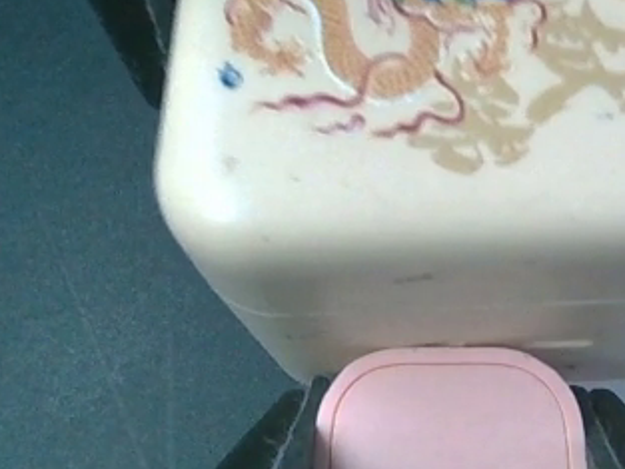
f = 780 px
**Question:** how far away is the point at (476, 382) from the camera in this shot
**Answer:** Around 7.8 cm

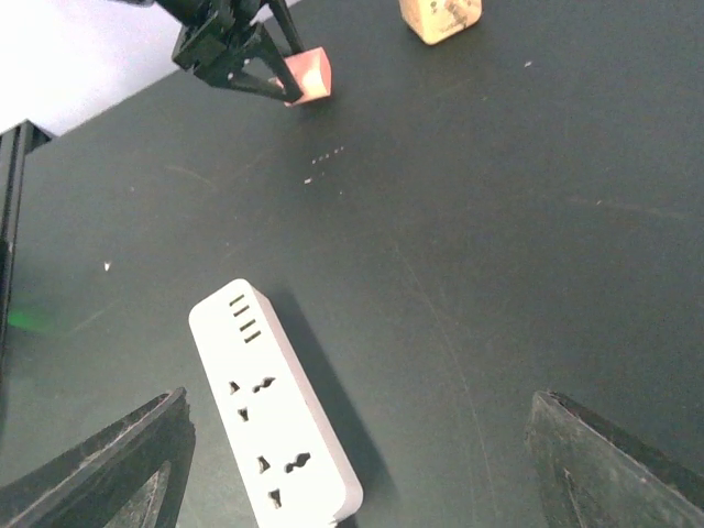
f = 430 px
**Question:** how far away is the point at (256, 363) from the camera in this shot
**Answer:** Around 26.1 cm

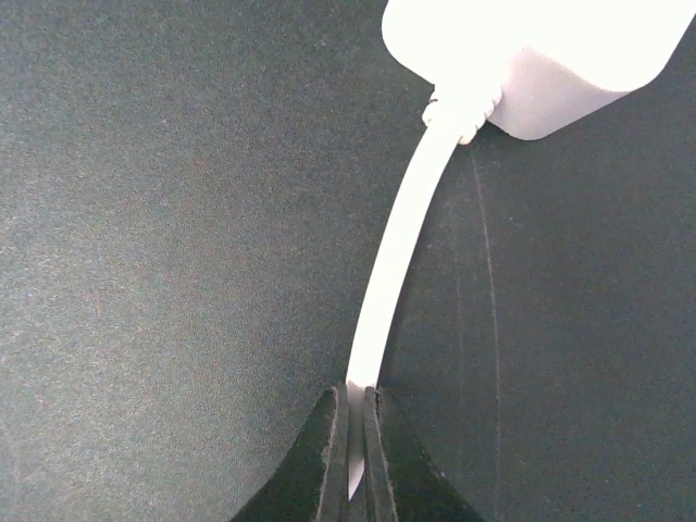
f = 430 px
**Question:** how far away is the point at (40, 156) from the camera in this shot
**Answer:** Around 9.3 cm

